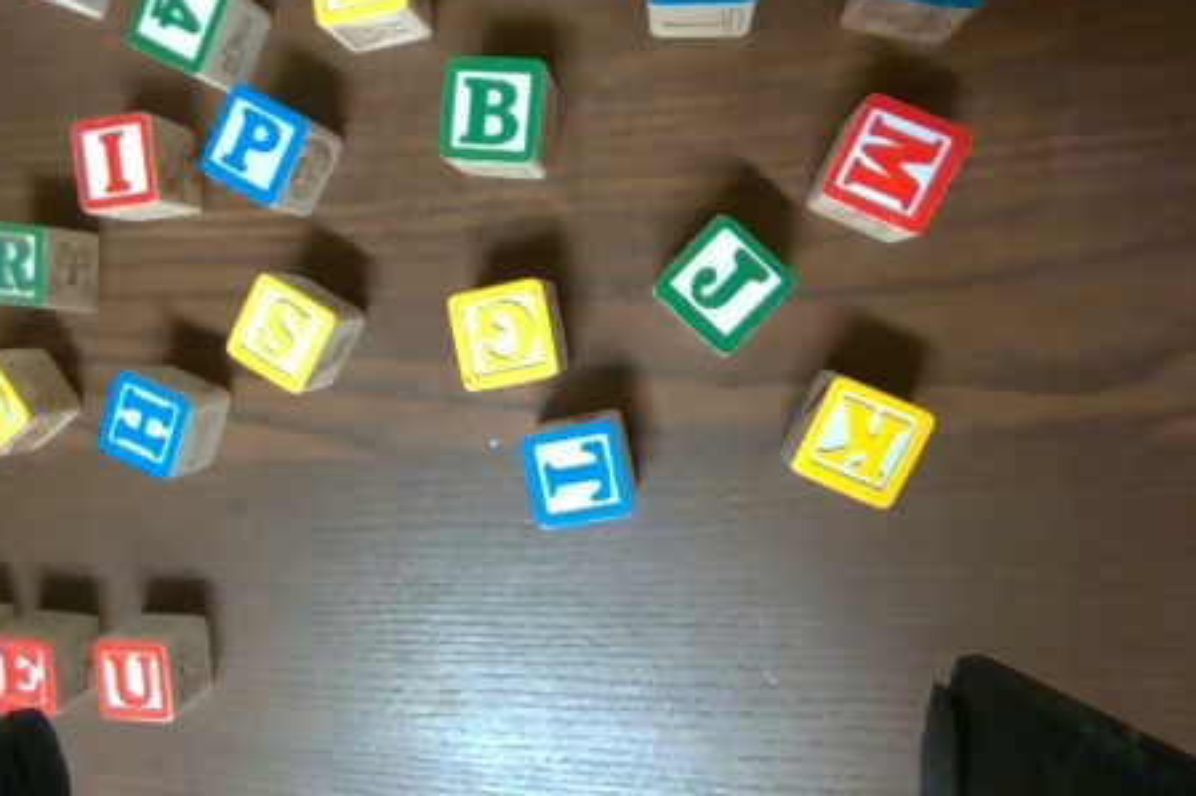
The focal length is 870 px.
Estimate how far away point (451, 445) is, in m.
0.305
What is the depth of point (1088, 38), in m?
0.245
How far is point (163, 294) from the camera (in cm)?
32.2
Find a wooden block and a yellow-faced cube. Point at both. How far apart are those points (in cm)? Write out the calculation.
Wooden block: pixel (859, 435), depth: about 24.5 cm
Yellow-faced cube: pixel (510, 334), depth: about 26.4 cm
Gap across the image: about 10.3 cm
Depth gap = 26.4 - 24.5 = 1.9 cm
Distance = sqrt(gap across the image^2 + depth gap^2) = sqrt(10.3^2 + 1.9^2) = 10.5 cm
